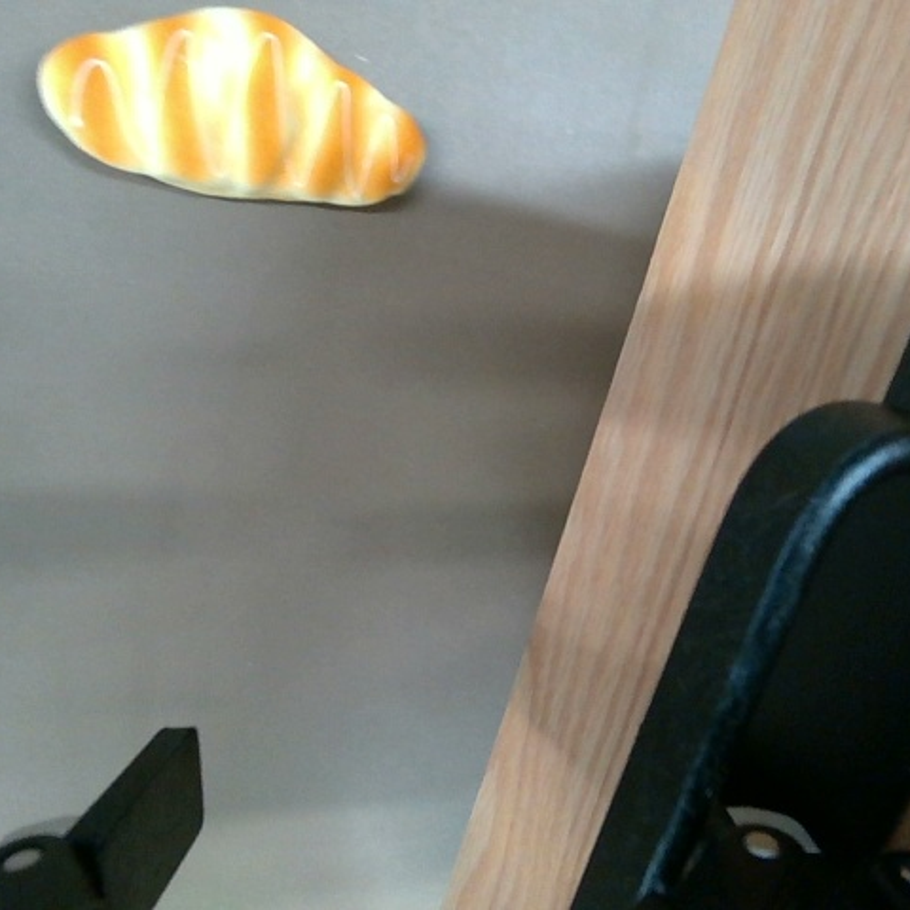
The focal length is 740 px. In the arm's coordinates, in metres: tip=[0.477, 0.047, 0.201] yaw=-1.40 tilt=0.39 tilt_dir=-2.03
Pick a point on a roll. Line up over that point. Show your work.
Roll: at (230, 107)
Where the gripper would land: (298, 424)
Gap right in the picture ≈ -0.015 m
Gap up in the picture ≈ 0.129 m
Picture right, in the arm's axes = (cos(yaw), sin(yaw)) = (cos(-1.40), sin(-1.40)) = (0.170, -0.985)
Picture up, in the arm's axes = (-sin(yaw), cos(yaw)) = (0.985, 0.170)
Move = gap right · picture right + gap up · picture up = -0.015 · (0.170, -0.985) + 0.129 · (0.985, 0.170) = (0.125, 0.037) m
Target = tip + move = (0.477, 0.047) + (0.125, 0.037) = (0.602, 0.084) m
Length of the move = √(0.125² + 0.037²) = 0.130 m
Lined up before moving (within 0.02 m)? 0.130 ≥ 0.02, so no
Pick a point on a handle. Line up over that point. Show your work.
Handle: at (840, 607)
Where the gripper would land: (298, 424)
Gap right in the picture ≈ 0.058 m
Gap up in the picture ≈ 0.046 m (measured parallel to the ground, though from here the point appears below the landing spot)
Picture right, in the arm's axes = (cos(yaw), sin(yaw)) = (cos(-1.40), sin(-1.40)) = (0.170, -0.985)
Picture up, in the arm's axes = (-sin(yaw), cos(yaw)) = (0.985, 0.170)
Move = gap right · picture right + gap up · picture up = 0.058 · (0.170, -0.985) + 0.046 · (0.985, 0.170) = (0.055, -0.049) m
Target = tip + move = (0.477, 0.047) + (0.055, -0.049) = (0.532, -0.002) m
Length of the move = √(0.055² + (-0.049)²) = 0.074 m
Lined up before moving (within 0.02 m)? 0.074 ≥ 0.02, so no
